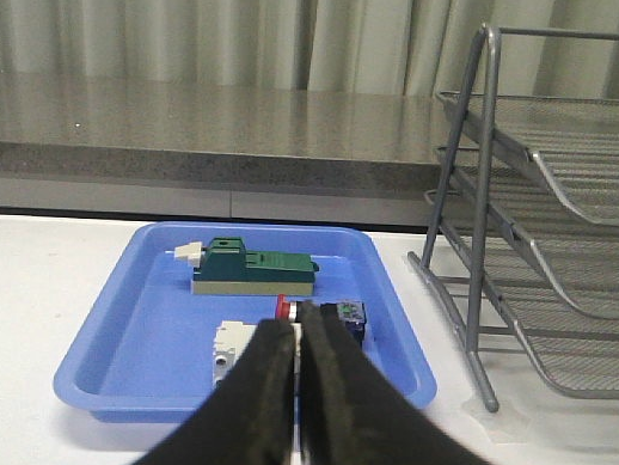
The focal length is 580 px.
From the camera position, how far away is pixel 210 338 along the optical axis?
501 mm

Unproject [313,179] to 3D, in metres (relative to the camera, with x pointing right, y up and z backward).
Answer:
(0.005, 0.066, -0.738)

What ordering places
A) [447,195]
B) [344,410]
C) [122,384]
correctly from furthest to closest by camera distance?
[447,195] > [122,384] > [344,410]

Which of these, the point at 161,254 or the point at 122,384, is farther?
the point at 161,254

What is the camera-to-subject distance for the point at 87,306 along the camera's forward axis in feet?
1.782

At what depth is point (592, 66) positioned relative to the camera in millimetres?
1314

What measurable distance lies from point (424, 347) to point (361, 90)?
87.4 centimetres

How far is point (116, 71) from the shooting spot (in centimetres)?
130.0

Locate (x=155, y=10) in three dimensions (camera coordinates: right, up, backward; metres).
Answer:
(-0.320, 0.463, -1.212)

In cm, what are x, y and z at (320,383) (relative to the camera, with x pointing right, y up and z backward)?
(0.2, -2.3, -9.2)

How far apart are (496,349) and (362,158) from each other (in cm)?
31.0

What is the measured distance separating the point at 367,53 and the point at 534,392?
94.5cm

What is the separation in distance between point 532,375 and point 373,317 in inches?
5.47

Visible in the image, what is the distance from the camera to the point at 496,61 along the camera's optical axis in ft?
1.487

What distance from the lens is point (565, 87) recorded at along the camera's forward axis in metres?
1.356

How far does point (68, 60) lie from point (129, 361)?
1.053 meters

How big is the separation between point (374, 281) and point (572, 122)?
30.2 centimetres

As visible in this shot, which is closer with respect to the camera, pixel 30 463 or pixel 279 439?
pixel 279 439

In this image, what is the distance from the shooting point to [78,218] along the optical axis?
752mm

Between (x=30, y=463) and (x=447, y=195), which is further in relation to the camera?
(x=447, y=195)

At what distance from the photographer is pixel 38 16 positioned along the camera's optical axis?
124.5 centimetres

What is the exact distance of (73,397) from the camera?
0.375 metres

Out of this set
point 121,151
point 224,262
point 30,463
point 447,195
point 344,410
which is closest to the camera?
point 344,410
